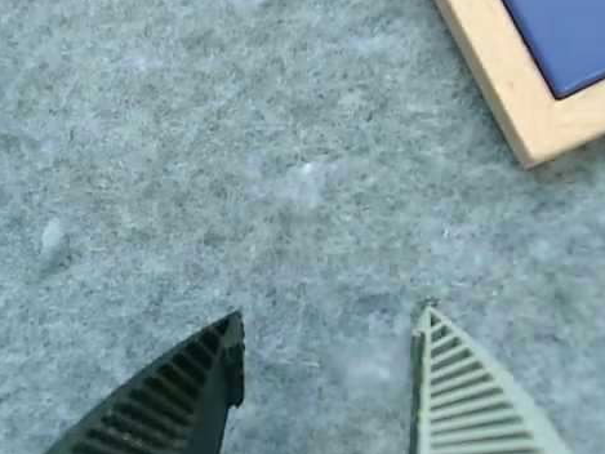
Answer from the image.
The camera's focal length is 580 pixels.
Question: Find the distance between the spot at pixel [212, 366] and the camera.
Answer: about 10.9 centimeters

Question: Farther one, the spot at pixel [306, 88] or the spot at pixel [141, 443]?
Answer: the spot at pixel [306, 88]

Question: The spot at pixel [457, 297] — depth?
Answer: about 13.2 centimeters

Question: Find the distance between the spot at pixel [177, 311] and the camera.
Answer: about 13.9 centimeters

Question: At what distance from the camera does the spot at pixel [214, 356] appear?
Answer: about 11.3 centimeters

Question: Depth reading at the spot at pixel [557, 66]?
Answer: about 12.5 centimeters

